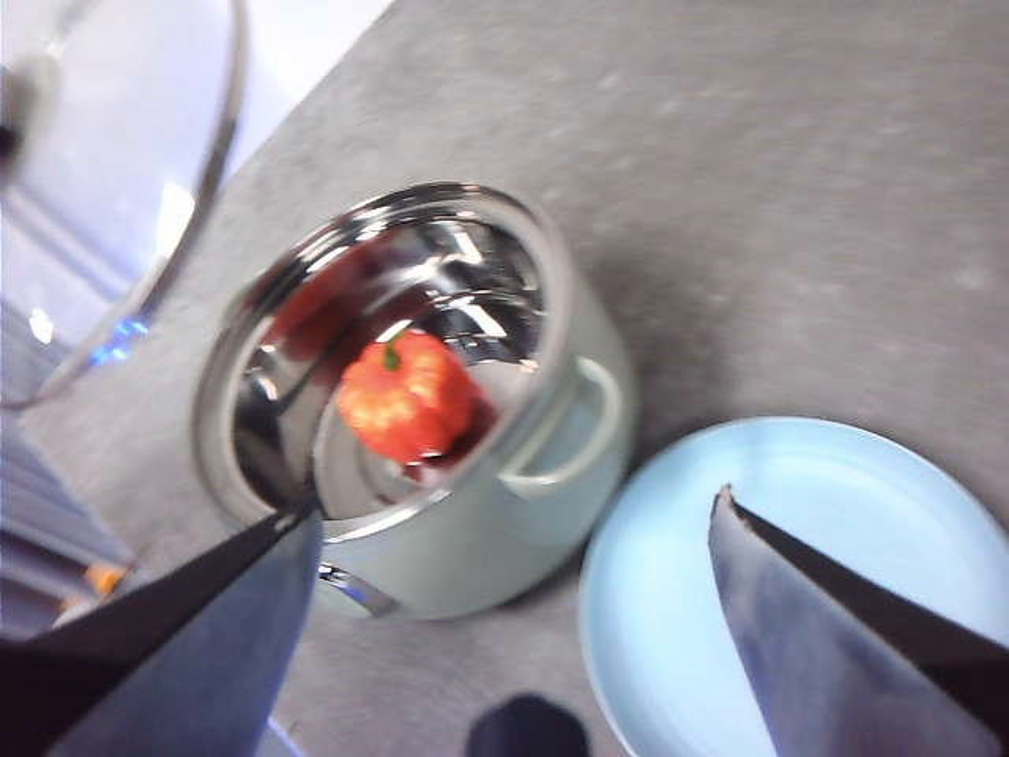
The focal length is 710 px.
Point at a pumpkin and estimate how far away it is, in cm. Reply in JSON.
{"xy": [407, 396], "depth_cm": 40.0}
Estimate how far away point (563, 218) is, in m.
0.580
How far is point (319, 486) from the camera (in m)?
0.458
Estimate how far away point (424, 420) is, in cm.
39.9
